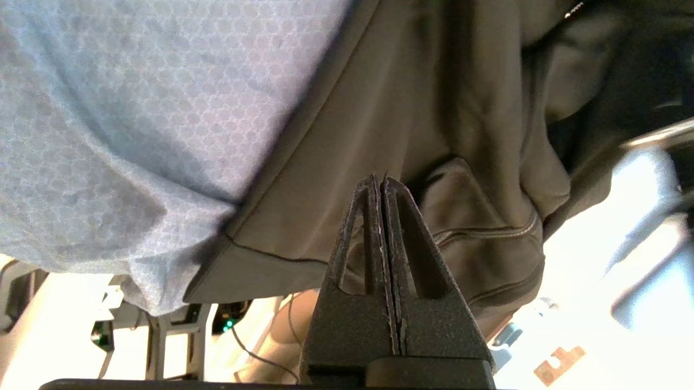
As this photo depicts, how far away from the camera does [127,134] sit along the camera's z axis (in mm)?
174

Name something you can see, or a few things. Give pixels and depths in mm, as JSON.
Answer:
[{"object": "garment", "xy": [434, 108], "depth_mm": 244}]

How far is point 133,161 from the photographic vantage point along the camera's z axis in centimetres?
18.1

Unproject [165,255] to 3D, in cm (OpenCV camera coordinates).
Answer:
(-11.6, 3.7, 22.2)

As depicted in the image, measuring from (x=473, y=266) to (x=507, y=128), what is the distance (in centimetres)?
25.1

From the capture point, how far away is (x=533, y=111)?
24.7cm

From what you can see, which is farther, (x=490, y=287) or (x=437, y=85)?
(x=490, y=287)

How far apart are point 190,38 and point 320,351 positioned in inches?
6.16

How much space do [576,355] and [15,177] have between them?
1862 millimetres

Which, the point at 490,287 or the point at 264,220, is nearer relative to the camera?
the point at 264,220

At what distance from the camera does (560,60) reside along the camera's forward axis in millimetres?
266

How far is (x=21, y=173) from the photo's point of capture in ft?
0.56

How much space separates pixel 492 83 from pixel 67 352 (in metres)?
0.81

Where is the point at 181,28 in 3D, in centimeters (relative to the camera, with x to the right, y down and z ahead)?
(-7.7, -7.8, 16.1)

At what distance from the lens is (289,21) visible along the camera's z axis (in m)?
0.18

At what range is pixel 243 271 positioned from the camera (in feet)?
0.79

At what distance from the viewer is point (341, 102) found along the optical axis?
0.20 meters
